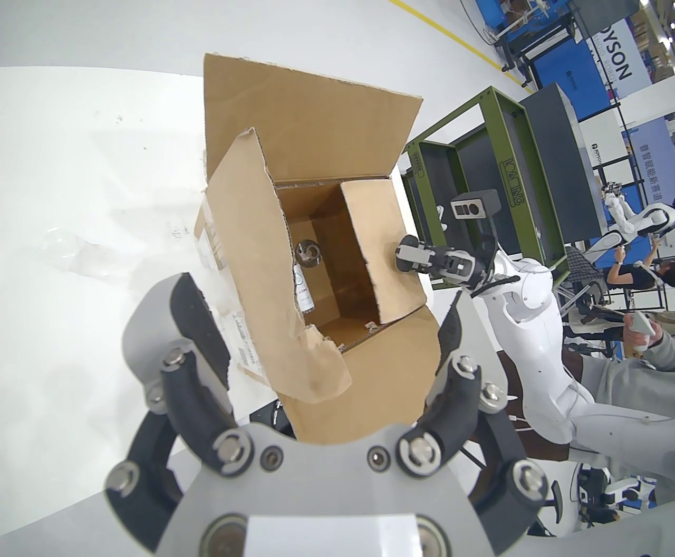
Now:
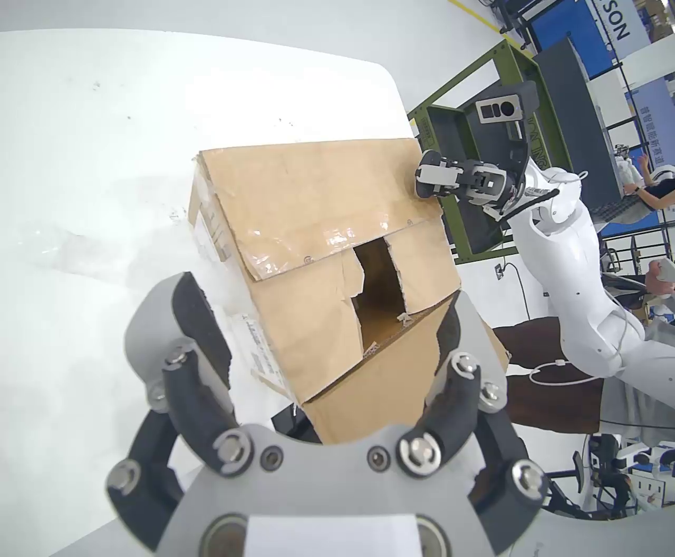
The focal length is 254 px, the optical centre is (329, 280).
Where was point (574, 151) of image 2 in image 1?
[557, 189]
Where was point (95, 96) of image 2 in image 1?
[117, 127]
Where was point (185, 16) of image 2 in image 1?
[204, 44]
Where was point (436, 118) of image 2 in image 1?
[427, 152]
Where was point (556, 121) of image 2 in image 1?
[539, 161]
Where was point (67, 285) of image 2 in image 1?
[80, 285]
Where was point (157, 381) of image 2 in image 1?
on the gripper
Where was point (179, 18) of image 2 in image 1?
[198, 45]
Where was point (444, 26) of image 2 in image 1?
[447, 64]
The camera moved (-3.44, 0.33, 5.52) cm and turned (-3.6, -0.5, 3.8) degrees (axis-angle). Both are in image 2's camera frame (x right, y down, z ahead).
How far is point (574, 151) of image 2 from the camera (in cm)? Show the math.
In image 1: (557, 189)
Lens distortion: too large to triangulate
Depth by eye ~ 102.3 cm
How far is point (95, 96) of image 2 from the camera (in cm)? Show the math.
In image 1: (117, 127)
Lens distortion: too large to triangulate
Depth by eye ~ 29.1 cm
